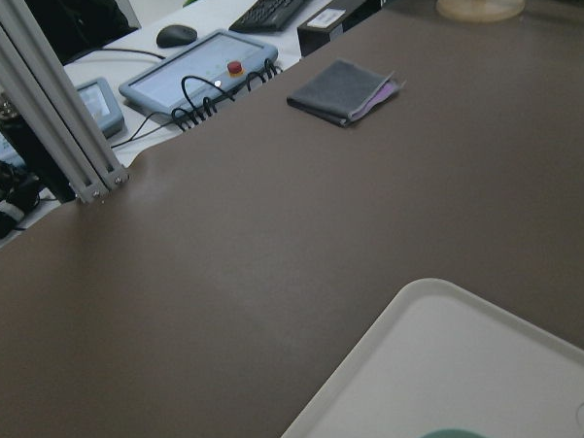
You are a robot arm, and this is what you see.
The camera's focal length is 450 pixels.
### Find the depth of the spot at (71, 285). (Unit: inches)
It's about 19.8 inches away.

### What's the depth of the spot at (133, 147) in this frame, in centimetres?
The depth is 83.6 centimetres.

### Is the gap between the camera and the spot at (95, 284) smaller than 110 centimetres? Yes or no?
yes

